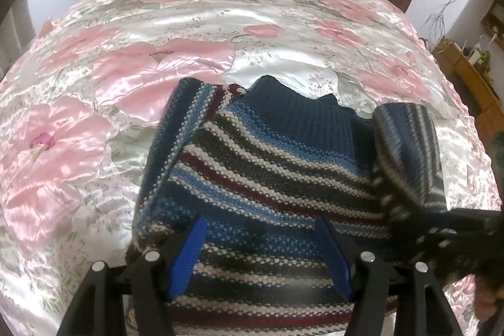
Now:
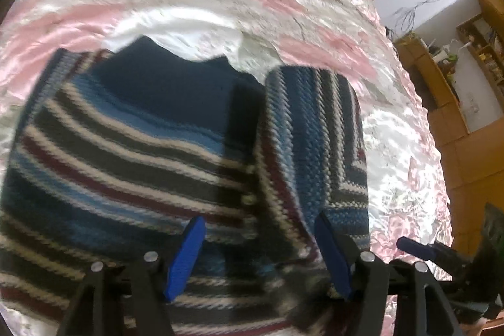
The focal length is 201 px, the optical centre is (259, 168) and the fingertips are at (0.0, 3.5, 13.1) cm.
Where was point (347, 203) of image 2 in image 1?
[434, 203]
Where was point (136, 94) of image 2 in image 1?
[285, 126]
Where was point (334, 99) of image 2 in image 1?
[421, 126]
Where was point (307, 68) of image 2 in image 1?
[401, 104]
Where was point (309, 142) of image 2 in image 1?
[412, 161]
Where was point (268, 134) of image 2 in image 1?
[388, 156]
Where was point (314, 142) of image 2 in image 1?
[415, 160]
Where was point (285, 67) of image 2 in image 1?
[387, 105]
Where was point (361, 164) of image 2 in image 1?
[441, 174]
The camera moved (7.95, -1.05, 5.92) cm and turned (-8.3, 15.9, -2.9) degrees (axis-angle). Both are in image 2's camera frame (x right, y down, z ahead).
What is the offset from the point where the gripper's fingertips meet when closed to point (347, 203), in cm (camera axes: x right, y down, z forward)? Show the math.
Same point in image 1: (434, 203)
Lens distortion: too large to triangulate
Estimated depth: about 16.6 cm
Right of the camera: about 7.9 cm
Down from the camera: about 3.1 cm
From the fingertips = (right, down, depth) - fingertips = (7.9, 3.1, 16.6) - (0.0, 3.5, 13.1) = (7.9, -0.4, 3.5) cm
Would the fingertips close on that exact spot? no
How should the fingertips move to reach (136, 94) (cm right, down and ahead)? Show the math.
Same point in image 1: (285, 126)
Lens distortion: too large to triangulate
Estimated depth: about 14.1 cm
Right of the camera: about -10.7 cm
Down from the camera: about -6.5 cm
From the fingertips = (right, down, depth) - fingertips = (-10.7, -6.5, 14.1) - (0.0, 3.5, 13.1) = (-10.7, -10.0, 1.0) cm
Would the fingertips close on that exact spot? no
